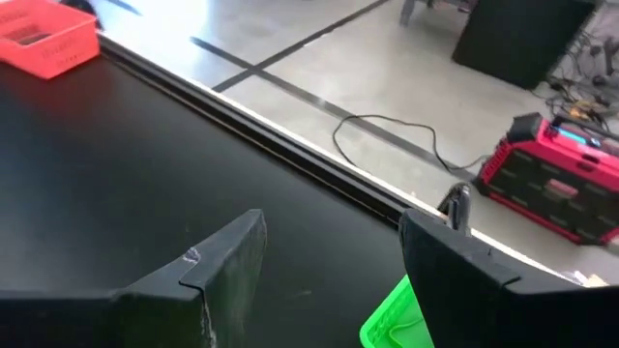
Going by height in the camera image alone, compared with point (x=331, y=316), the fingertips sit higher.
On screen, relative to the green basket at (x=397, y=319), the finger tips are higher.
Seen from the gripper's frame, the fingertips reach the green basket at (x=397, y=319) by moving 6cm right, 15cm down and 11cm forward.
